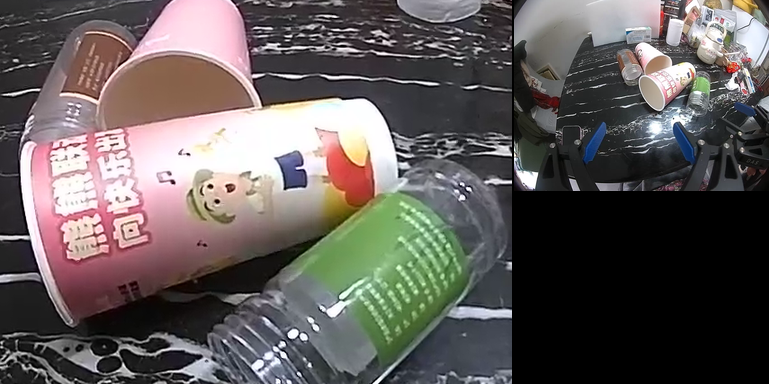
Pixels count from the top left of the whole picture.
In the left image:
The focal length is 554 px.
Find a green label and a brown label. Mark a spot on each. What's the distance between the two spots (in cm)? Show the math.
Green label: at (358, 288), depth ≈ 19.6 cm
Brown label: at (79, 72), depth ≈ 31.0 cm
Gap across the image ≈ 19.2 cm
Depth gap = 31.0 - 19.6 = 11.4 cm
Straight-line distance = √(gap across the image² + depth gap²) = √(19.2² + 11.4²) = 22.3 cm
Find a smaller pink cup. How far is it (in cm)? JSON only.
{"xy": [183, 63], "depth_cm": 26.6}
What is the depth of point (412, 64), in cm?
37.6
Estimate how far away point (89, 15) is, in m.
0.488
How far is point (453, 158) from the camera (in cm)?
31.4
